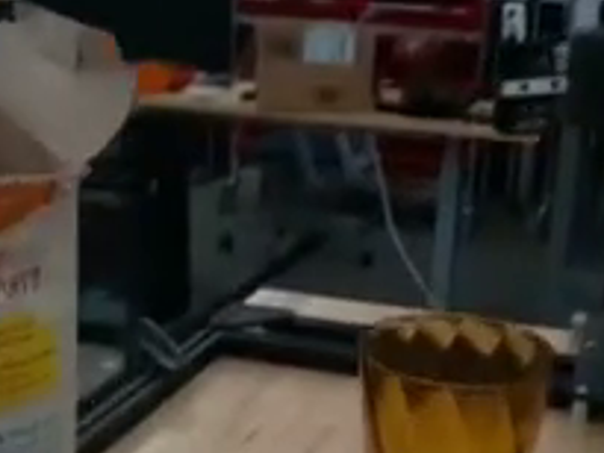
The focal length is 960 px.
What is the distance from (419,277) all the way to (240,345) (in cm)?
285.0

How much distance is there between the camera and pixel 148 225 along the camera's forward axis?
3.181 m

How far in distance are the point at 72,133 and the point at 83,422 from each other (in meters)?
0.410

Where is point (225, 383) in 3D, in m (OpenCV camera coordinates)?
(-0.060, 0.129, 0.776)

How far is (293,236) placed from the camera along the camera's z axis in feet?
14.254

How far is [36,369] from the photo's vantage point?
27.6 cm

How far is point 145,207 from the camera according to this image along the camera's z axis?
3146 mm

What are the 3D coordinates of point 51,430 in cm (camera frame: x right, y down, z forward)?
(-7.3, 6.1, 28.4)

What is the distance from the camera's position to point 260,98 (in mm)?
2984

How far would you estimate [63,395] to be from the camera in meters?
0.288

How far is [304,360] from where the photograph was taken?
816 mm

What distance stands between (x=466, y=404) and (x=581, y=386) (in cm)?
36.4

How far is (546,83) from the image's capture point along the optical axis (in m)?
0.596

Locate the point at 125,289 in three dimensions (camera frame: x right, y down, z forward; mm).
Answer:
(-559, 213, 3150)

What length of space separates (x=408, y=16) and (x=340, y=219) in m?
0.972

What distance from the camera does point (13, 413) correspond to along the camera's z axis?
27.2 cm
